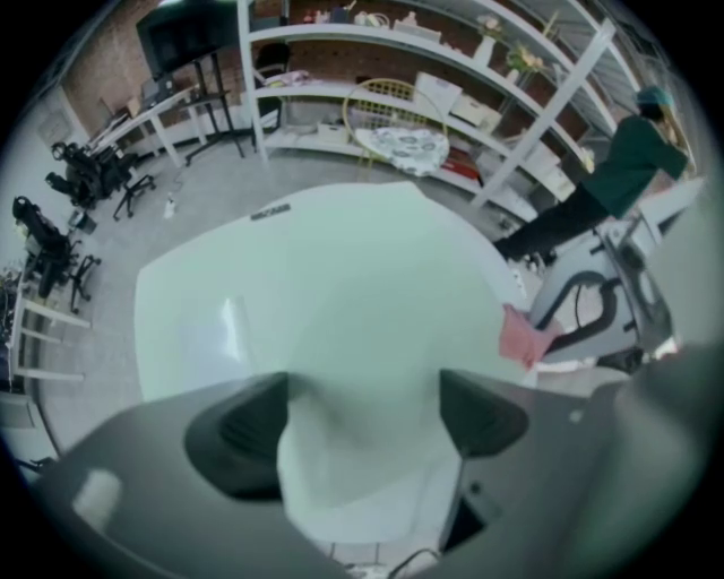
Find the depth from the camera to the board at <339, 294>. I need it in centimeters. 11.7 centimeters
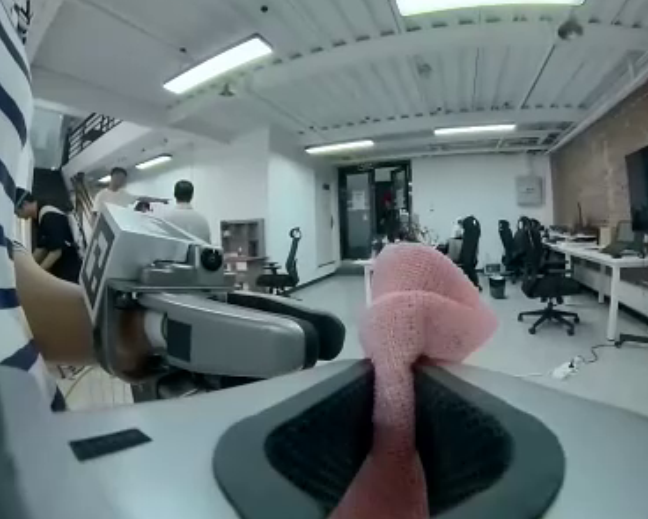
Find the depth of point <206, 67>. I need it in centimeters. 183.7 centimeters
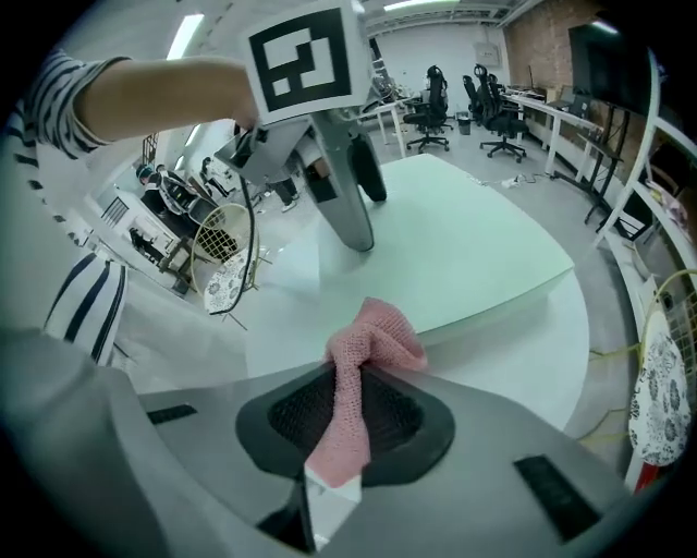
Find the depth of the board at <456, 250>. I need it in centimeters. 12.9 centimeters
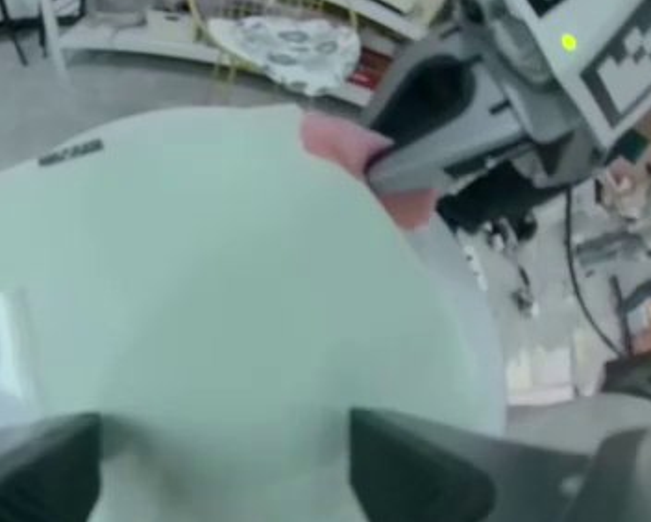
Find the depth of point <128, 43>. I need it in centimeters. 88.3 centimeters
